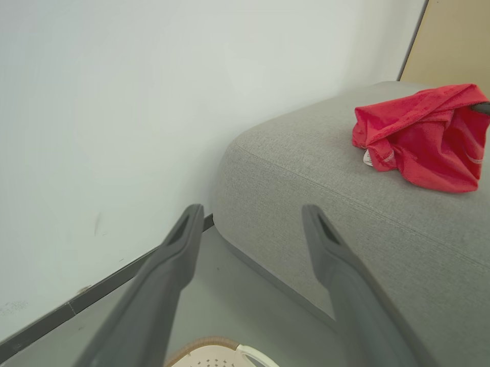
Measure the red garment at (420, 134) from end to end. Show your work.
Actual span ≈ 12.4 cm
Edge pixels: (415, 184), (426, 89)
Span in the image = √((426 − 415)² + (184 − 89)²) = 96 px
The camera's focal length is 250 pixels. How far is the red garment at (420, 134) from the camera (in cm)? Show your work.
Distance = focal length × actual span ÷ span in the image = 250 × 12.4 ÷ 96 = 32.3 cm
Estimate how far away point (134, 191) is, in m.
0.47
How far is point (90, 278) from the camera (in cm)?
48.6
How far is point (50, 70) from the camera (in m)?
0.30
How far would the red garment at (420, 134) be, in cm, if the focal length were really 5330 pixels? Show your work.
Distance = focal length × actual span ÷ span in the image = 5330 × 12.4 ÷ 96 = 688.5 cm
